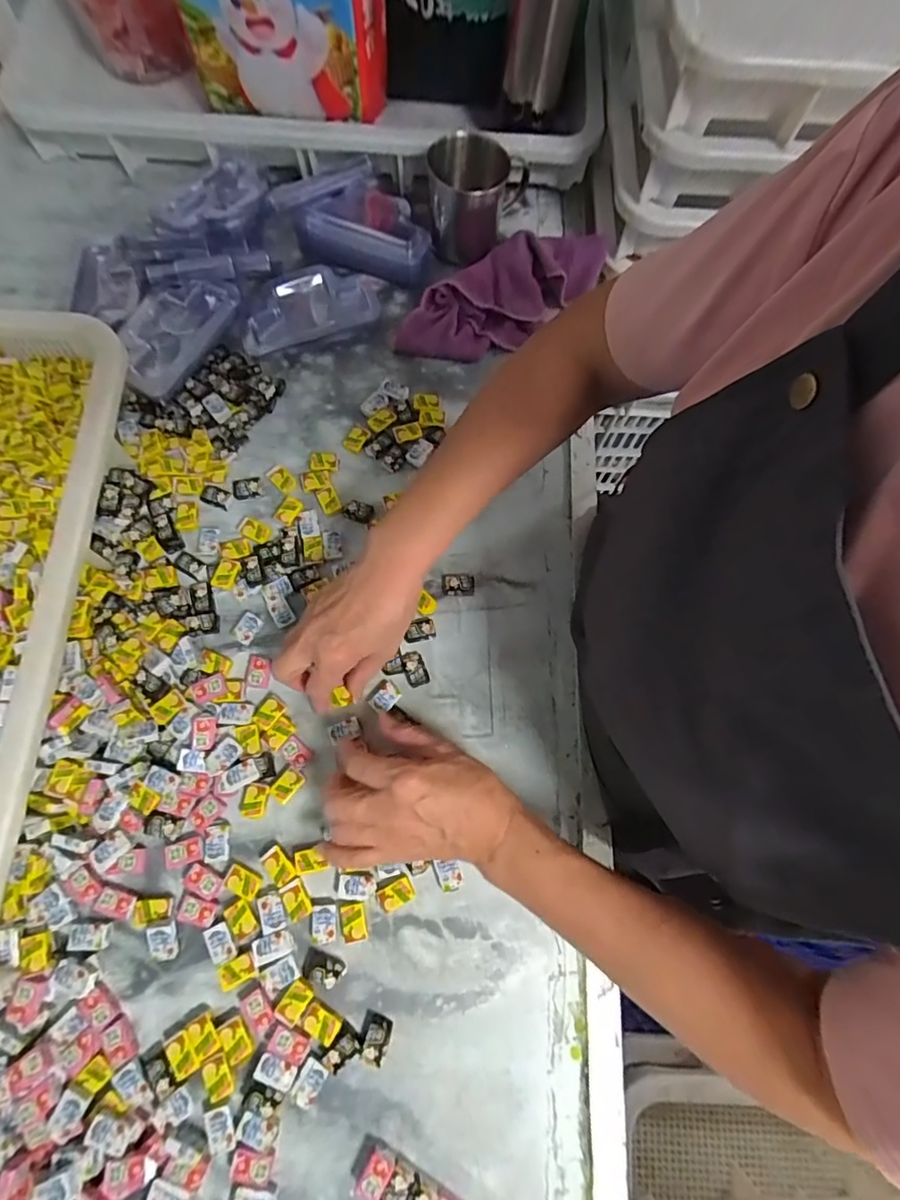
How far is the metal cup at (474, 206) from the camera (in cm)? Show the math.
Edge pixels: (460, 130), (469, 265)
True span ≈ 14.1 cm
Span in the image = sqrt((469 - 460)^2 + (265 - 130)^2) = 135 px
Focal length ≈ 520 px
Distance = focal length * true span / span in the image = 520 * 14.1 / 135 = 54.3 cm
